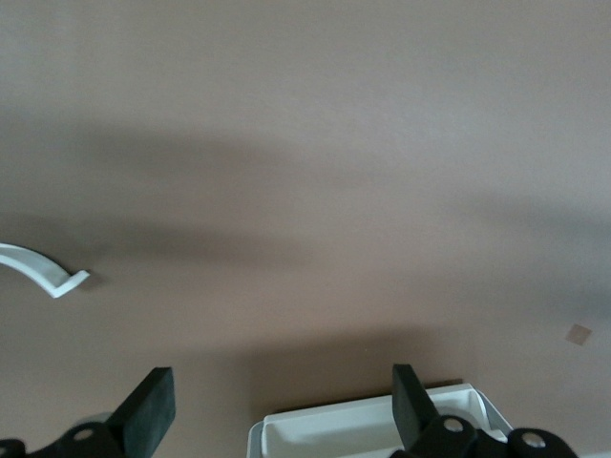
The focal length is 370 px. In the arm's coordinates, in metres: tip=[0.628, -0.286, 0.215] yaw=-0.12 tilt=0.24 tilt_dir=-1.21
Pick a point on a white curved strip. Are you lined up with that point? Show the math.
White curved strip: at (26, 261)
Spot straight below the gripper: (272, 230)
Offset right in the image ≈ -0.226 m
Offset up in the image ≈ -0.011 m
Image right, in the arm's axes = (cos(yaw), sin(yaw)) = (cos(-0.12), sin(-0.12)) = (0.993, -0.120)
Image up, in the arm's axes = (-sin(yaw), cos(yaw)) = (0.120, 0.993)
Move = offset right × image right + offset up × image up = -0.226 × (0.993, -0.120) + (-0.011) × (0.120, 0.993) = (-0.226, 0.016) m
Goal = tip + move = (0.628, -0.286) + (-0.226, 0.016) = (0.402, -0.270) m
Length of the move = √((-0.226)² + 0.016²) = 0.227 m
Lined up (within 0.02 m)? 0.227 ≥ 0.02, so no
